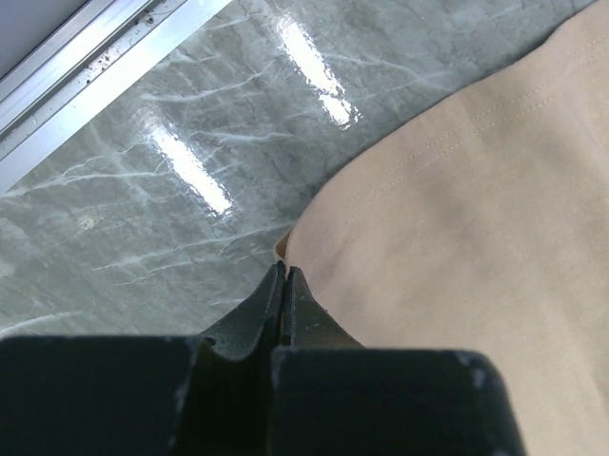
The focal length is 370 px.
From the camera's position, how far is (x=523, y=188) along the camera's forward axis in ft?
0.604

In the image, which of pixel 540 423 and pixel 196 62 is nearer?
pixel 196 62

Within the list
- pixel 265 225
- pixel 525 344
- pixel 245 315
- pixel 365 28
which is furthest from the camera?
pixel 525 344

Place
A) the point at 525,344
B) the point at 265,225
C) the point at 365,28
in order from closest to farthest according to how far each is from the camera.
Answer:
the point at 365,28 → the point at 265,225 → the point at 525,344

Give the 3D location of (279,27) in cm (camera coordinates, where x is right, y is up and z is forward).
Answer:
(-1.0, 8.9, 16.2)

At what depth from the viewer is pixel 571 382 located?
21.8 centimetres

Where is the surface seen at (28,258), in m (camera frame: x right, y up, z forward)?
(-0.142, -0.015, 0.190)

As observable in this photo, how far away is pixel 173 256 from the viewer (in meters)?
0.192

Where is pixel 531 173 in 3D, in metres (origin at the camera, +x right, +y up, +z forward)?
(0.112, 0.028, 0.182)

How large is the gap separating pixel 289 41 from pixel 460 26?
7.7 cm

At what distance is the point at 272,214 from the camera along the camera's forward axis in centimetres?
18.8

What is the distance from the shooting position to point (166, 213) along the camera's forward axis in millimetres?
185

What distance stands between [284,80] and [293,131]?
0.023 metres

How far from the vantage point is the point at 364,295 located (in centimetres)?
19.5

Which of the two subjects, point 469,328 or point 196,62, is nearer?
point 196,62

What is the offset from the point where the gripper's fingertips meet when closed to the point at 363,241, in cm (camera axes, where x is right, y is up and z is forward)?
(3.6, 1.2, 3.8)

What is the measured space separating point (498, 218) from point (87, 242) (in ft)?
0.688

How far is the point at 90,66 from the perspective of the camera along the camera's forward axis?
0.184 meters

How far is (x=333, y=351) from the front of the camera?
0.109 feet

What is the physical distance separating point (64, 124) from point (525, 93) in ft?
0.716

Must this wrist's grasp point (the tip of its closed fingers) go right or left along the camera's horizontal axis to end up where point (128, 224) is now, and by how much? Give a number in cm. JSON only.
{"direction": "left", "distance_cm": 8.2}

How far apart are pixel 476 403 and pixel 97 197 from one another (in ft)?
0.631

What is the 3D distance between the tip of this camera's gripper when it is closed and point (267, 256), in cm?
4.7

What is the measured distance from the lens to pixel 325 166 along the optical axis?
0.596ft

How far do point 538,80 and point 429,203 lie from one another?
7.4 cm

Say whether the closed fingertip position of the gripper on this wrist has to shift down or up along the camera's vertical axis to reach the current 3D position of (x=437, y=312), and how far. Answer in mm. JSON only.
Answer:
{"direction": "down", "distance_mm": 27}
